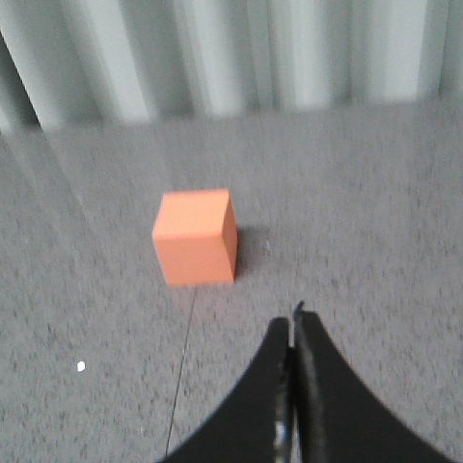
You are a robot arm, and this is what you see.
Q1. Operator question: is the orange cube @ [194, 233] to the gripper's left in this view? (Y/N)
A1. Y

Q2. What distance is the orange cube @ [194, 233] from the camera at (cm)?
A2. 39.1 cm

